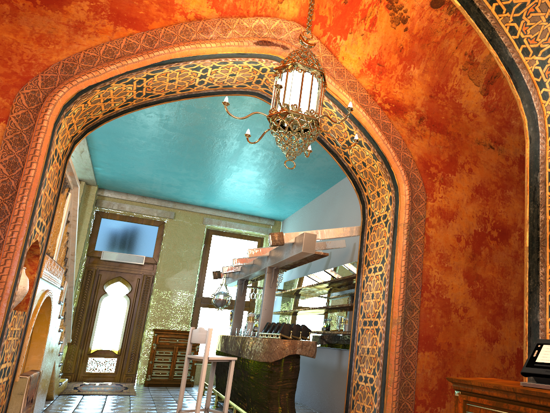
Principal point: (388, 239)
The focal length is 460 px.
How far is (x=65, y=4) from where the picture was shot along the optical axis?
4.21 m

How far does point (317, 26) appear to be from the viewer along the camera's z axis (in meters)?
5.22

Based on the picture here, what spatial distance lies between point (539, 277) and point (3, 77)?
4.78 metres

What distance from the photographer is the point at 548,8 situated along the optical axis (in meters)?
3.33

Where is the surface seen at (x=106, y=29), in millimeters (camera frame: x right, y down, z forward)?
(-2685, -1991, 4342)

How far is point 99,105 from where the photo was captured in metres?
4.75

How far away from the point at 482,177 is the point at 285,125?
10.4ft

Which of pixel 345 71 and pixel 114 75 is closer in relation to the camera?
pixel 114 75

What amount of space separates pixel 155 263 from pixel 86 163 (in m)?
3.08

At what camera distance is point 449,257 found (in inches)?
231

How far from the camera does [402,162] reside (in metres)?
5.73

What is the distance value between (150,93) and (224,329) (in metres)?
7.90

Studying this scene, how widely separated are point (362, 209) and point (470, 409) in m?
3.82

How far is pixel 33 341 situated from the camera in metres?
5.66

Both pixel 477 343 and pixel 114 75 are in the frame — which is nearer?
pixel 114 75

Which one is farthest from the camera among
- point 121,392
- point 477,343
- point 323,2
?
point 121,392

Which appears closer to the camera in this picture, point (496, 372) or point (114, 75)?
point (114, 75)

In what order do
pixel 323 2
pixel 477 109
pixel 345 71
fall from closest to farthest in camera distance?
pixel 323 2 → pixel 345 71 → pixel 477 109

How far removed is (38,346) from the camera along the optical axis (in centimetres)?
569

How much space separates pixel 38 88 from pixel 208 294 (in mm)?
8425

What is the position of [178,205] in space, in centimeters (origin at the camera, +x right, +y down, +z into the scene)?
(-528, -85, 1162)

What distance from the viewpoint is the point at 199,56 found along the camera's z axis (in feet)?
15.8

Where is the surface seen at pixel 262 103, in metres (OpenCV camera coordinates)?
(-1.76, -1.91, 6.44)
